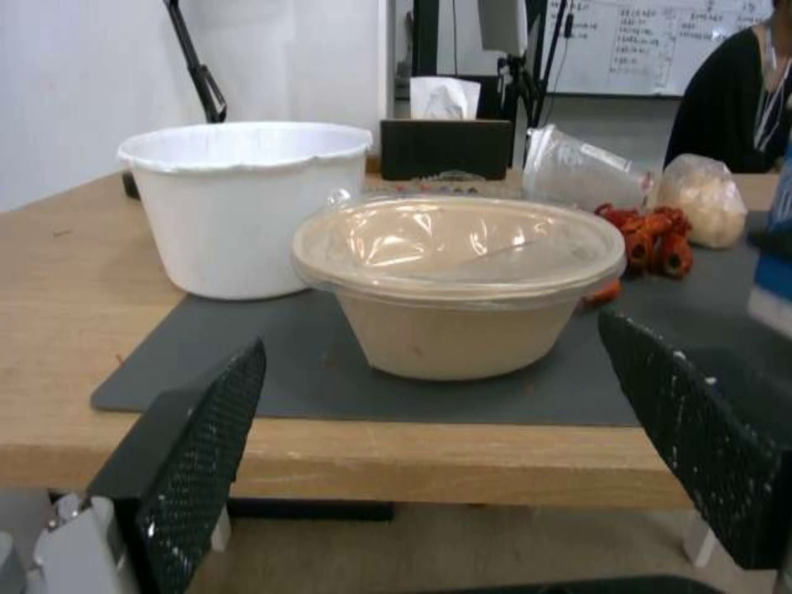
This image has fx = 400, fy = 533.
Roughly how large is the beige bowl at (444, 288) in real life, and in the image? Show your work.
Actual span: about 14.4 cm
Edge pixels: (322, 288), (597, 288)
Apparent span = 597 - 322 = 275 px
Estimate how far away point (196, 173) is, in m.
0.281
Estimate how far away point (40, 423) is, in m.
0.228
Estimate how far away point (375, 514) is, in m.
1.143
